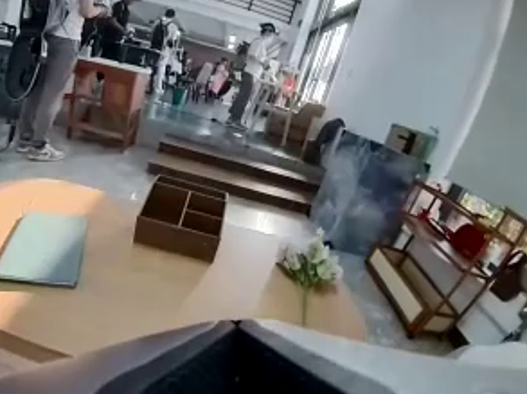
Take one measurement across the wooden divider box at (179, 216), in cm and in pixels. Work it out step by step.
Real span ≈ 19.8 cm
Edges: (143, 206), (221, 228)
Apparent span = √((221 - 143)² + (228 - 206)²) = 81 px
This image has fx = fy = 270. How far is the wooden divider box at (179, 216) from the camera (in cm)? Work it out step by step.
Depth = focal length · real span / apparent span = 270 · 19.8 / 81 = 66.0 cm
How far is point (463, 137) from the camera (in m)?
1.498
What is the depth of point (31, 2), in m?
1.310
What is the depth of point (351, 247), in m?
1.789
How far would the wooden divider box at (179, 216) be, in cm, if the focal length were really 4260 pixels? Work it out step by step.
Depth = focal length · real span / apparent span = 4260 · 19.8 / 81 = 1041.3 cm
